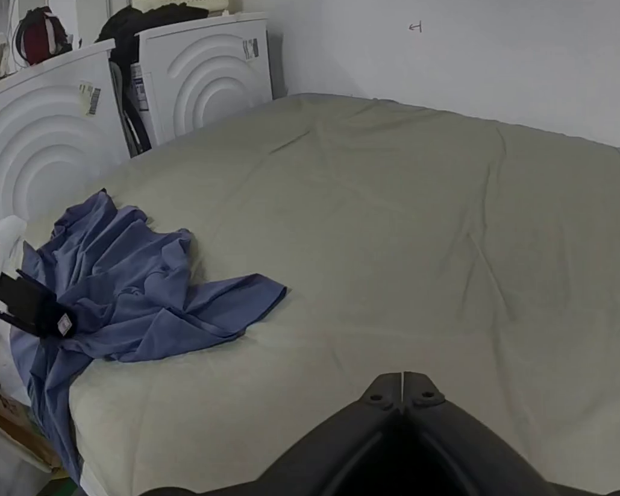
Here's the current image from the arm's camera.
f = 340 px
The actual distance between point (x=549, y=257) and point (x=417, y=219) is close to 17.9 cm.
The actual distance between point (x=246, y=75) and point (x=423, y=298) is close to 98.6 cm.
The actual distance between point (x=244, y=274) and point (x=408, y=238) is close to 20.2 cm.
